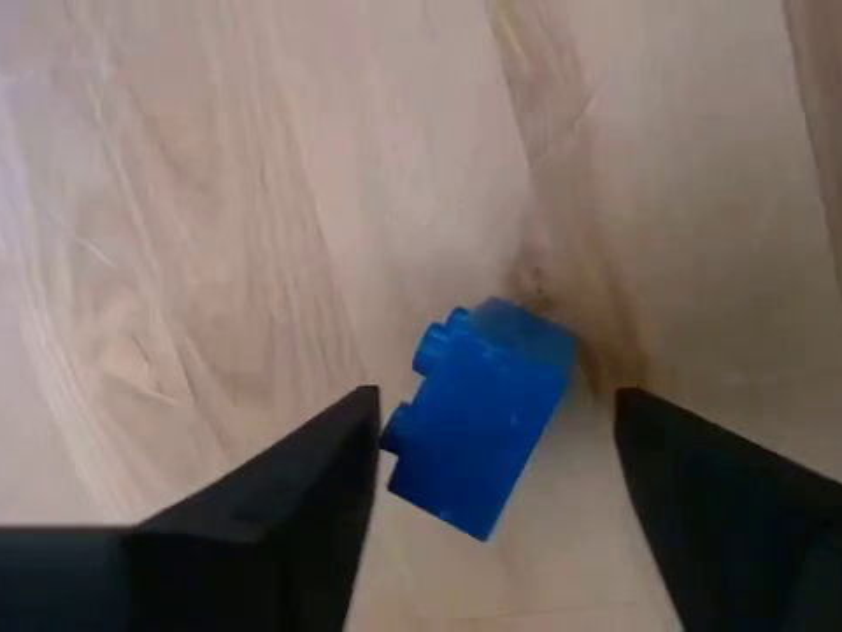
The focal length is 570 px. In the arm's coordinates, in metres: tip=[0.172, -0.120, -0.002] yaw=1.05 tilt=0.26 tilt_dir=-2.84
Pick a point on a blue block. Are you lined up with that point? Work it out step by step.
Blue block: pixel (490, 445)
Going straight down, the gripper lands at: (497, 420)
Gap right in the image ≈ 0.000 m
Gap up in the image ≈ 0.001 m
Image right, in the arm's axes = (cos(yaw), sin(yaw)) = (cos(1.05), sin(1.05)) = (0.498, 0.867)
Image up, in the arm's axes = (-sin(yaw), cos(yaw)) = (-0.867, 0.498)
Move = gap right × image right + gap up × image up = 0.000 × (0.498, 0.867) + 0.001 × (-0.867, 0.498) = (-0.001, 0.000) m
Goal = tip + move = (0.172, -0.120) + (-0.001, 0.000) = (0.171, -0.120) m
Length of the move = √((-0.001)² + 0.000²) = 0.001 m
Lined up (within 0.02 m)? 0.001 < 0.02, so yes
